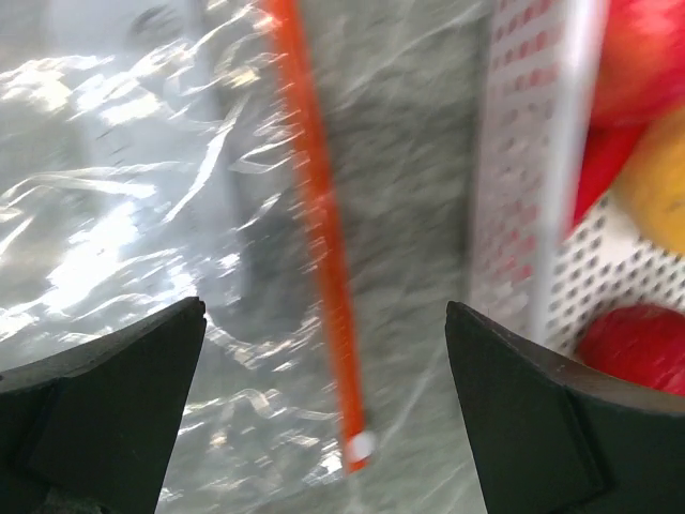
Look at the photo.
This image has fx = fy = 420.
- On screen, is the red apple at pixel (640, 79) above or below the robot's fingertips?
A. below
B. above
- B
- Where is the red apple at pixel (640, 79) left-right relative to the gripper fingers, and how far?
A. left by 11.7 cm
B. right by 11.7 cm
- B
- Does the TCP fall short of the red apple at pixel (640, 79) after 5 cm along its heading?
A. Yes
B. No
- A
